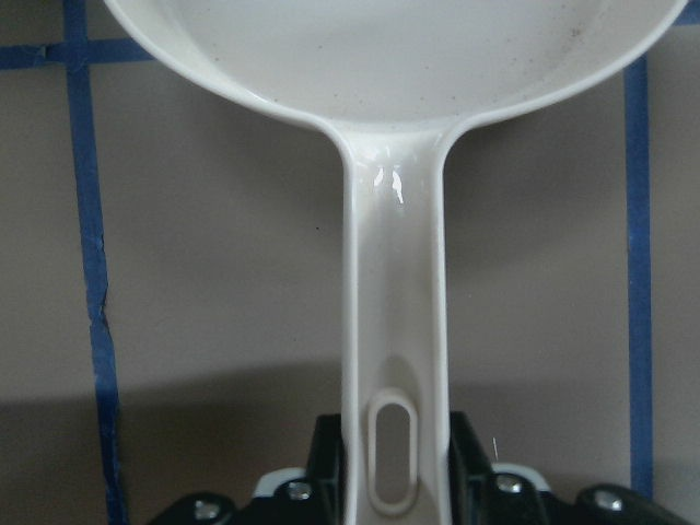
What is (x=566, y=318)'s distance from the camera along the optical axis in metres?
0.224

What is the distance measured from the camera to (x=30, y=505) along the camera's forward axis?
0.230m

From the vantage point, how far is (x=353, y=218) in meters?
0.153

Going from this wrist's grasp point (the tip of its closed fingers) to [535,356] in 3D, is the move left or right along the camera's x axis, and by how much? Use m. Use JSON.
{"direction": "right", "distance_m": 0.069}

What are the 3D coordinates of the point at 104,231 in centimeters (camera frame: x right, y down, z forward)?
(-10.9, -1.4, 22.3)

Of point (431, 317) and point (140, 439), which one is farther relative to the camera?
point (140, 439)

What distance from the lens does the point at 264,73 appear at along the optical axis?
0.206 metres

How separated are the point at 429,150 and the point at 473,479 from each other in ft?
0.309

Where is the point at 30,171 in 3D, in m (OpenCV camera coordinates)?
(-0.141, -0.040, 0.221)

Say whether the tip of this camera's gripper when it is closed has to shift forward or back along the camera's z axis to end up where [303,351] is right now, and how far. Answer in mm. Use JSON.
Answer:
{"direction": "forward", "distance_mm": 65}

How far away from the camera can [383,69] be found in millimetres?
205

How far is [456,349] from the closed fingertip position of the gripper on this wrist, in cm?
7.6

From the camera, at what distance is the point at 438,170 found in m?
0.156

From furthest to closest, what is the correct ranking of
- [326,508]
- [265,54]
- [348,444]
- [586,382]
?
[586,382] > [265,54] > [348,444] > [326,508]

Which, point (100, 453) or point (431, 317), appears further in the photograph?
point (100, 453)

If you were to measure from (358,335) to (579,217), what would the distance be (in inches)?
5.02

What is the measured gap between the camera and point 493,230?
0.222 meters

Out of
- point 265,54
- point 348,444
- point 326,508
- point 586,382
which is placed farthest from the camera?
point 586,382

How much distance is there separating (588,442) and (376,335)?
0.138m

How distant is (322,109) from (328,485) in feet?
0.477

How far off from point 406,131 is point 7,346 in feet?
0.654

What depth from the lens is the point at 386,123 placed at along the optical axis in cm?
19.9

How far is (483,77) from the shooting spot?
0.204 metres

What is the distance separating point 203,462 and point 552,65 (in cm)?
22.5

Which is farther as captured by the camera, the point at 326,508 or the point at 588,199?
the point at 588,199

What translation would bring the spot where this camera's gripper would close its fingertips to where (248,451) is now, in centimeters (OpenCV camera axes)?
(-5.8, 2.7, 6.8)

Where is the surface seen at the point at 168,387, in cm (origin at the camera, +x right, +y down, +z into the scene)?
(-8.2, 5.6, 22.7)
